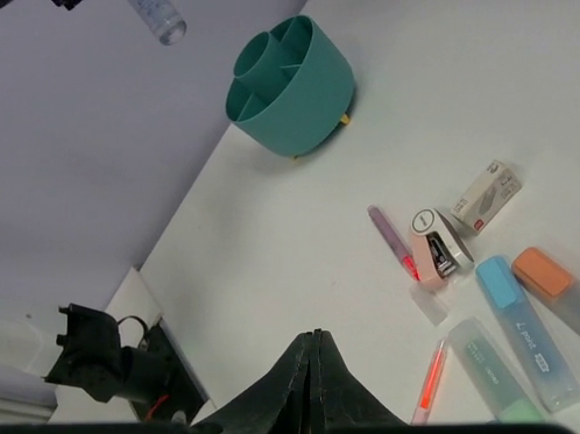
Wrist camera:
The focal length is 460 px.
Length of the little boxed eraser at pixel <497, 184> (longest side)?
5.3cm
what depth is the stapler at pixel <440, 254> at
36.8cm
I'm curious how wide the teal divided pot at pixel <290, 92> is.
13.5cm
